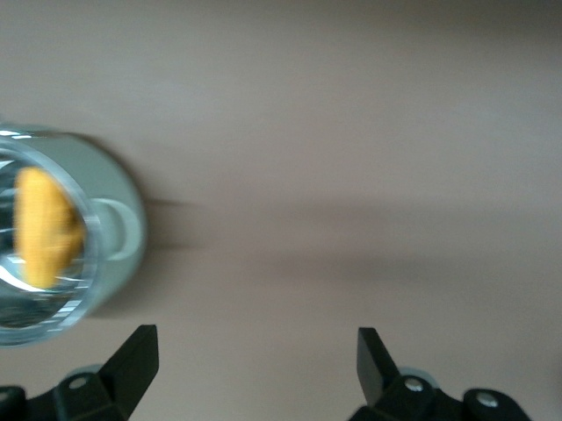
1. What's the distance to the pot near x=119, y=229 from the camera position? (in metres) Roughly is fine.
0.42
2. What's the 3D distance the surface at x=272, y=307 to the pot near x=119, y=229? (in metres) Roughly is fine.
0.25
3. Estimate depth: the surface at x=273, y=24. (in metres) Roughly is fine.
0.45
4. Okay, how far behind the surface at x=15, y=401 does the surface at x=535, y=404 sit? (in metres) Roughly is fine.
0.46
5. How much farther than the surface at x=482, y=406 is the surface at x=300, y=70 from the camera? (in metres) Roughly is fine.
0.36
